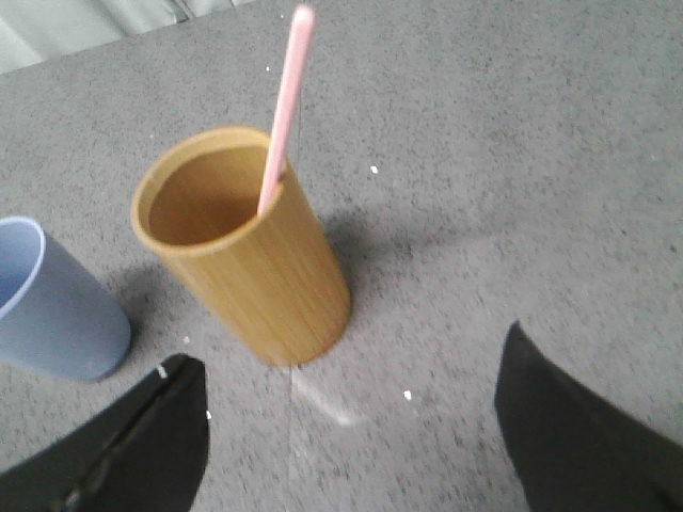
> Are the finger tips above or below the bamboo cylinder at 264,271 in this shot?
below
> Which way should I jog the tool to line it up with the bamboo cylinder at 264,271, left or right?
left
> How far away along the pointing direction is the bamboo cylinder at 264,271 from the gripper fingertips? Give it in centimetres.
13.9
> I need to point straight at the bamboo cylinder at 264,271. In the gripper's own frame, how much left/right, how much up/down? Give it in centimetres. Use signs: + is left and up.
[+4.1, -3.3]
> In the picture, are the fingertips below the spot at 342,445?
nope
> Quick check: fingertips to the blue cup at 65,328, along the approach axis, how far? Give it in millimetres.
182
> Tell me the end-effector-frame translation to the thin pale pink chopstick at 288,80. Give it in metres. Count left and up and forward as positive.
[+0.023, +0.059, +0.110]
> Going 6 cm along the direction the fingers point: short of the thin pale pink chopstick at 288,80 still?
yep
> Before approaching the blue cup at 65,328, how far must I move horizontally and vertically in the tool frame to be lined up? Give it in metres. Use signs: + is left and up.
[+0.169, -0.089]
